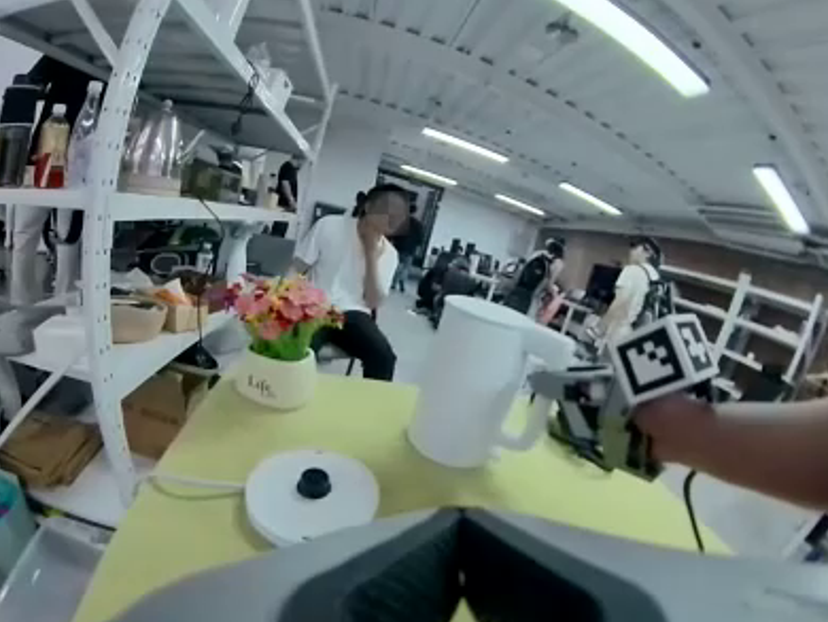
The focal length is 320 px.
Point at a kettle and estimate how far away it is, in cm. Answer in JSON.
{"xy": [487, 347], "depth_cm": 40.1}
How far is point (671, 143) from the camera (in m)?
2.59
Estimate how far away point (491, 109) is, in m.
3.32
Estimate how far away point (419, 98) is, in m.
3.48
